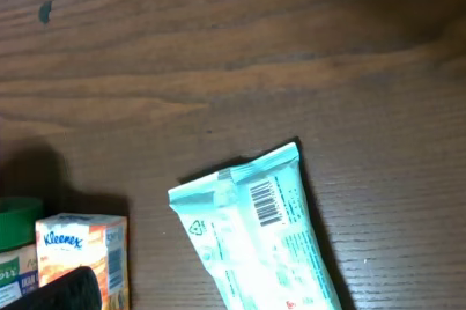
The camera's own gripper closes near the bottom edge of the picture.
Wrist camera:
the barcode at pixel x=260, y=191 approach depth from fingertips (cm) = 11.6
left or right from the gripper to the barcode at pixel x=260, y=191 = left
the packet at pixel x=241, y=207 lateral offset from the fingertips (cm) = left: 2.4
forward reach from the jaw tips to the packet at pixel x=241, y=207 (cm) = 11.2
